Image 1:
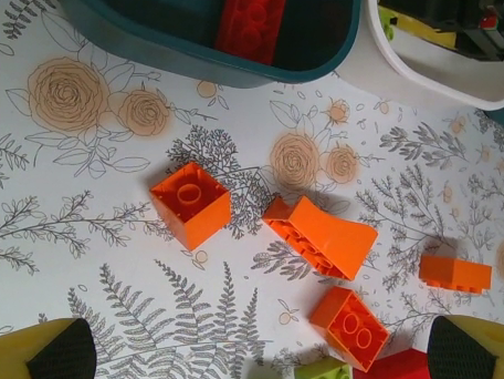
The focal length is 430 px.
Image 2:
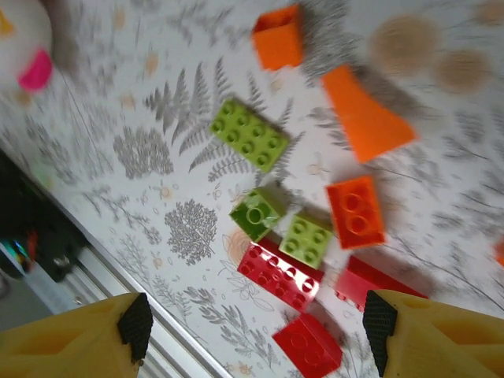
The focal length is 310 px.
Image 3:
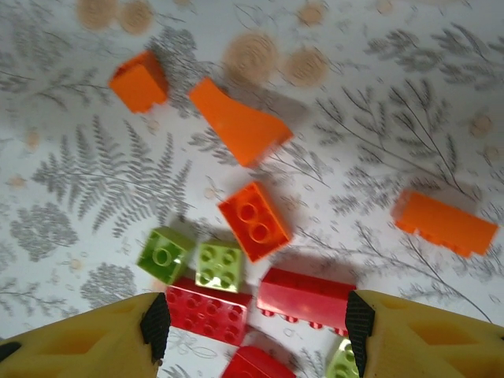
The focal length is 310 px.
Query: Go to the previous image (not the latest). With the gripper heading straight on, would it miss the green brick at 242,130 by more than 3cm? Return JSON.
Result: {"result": false}
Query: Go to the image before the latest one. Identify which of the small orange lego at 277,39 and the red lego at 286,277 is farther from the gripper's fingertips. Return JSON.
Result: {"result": "small orange lego"}
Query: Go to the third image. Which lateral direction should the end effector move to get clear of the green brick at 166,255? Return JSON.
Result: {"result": "right"}
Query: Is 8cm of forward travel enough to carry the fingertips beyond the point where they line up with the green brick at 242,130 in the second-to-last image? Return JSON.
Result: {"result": false}
